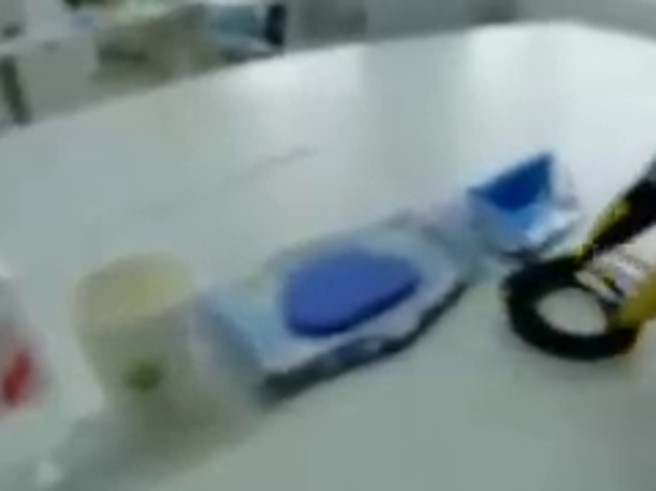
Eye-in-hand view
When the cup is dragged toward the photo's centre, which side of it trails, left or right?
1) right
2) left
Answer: 2)
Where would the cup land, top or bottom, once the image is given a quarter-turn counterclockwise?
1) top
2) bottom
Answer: 2)
